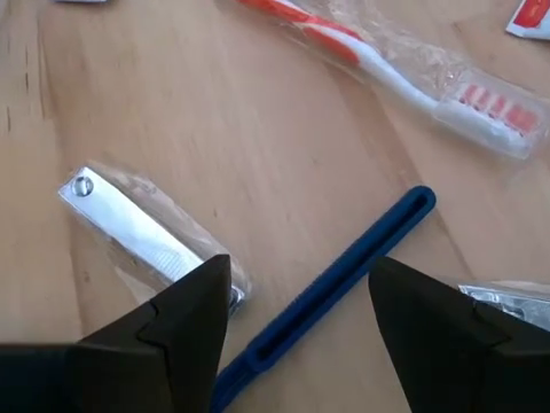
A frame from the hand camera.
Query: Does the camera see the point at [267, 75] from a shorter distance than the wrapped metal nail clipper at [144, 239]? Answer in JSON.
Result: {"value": false}
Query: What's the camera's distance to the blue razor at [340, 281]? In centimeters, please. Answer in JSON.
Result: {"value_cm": 12.8}
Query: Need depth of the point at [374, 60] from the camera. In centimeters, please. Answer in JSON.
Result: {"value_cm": 15.5}
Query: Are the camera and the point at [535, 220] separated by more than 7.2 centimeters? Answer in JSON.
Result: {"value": true}
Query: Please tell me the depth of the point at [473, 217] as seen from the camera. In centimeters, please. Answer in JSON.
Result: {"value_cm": 14.0}
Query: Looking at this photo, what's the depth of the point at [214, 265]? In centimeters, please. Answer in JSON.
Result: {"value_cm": 9.8}
